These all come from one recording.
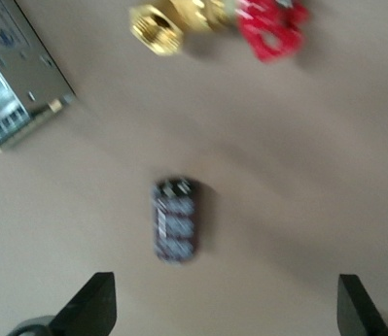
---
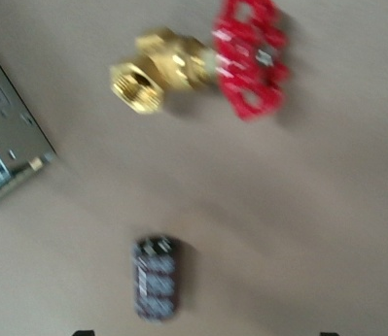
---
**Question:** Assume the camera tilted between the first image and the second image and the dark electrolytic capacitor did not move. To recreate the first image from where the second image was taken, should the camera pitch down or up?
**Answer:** down

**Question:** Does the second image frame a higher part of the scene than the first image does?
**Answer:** yes

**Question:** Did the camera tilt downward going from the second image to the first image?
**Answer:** yes

